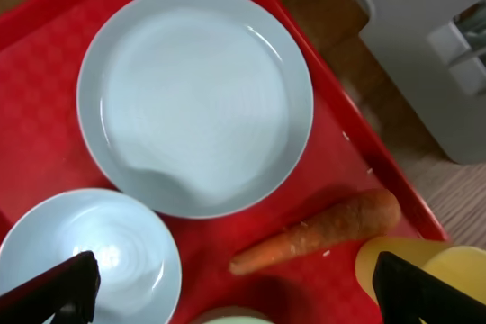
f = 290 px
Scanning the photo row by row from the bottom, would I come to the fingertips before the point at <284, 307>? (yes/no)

No

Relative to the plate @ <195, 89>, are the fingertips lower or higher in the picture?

Lower

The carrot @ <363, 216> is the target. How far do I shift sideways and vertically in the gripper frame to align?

9.9 cm right / 6.7 cm down

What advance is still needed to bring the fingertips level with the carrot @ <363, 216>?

11.7 cm

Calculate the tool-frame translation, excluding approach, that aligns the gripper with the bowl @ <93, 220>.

11.6 cm left / 7.2 cm down

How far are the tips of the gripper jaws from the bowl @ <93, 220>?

18.1 cm

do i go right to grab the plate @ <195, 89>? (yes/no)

No

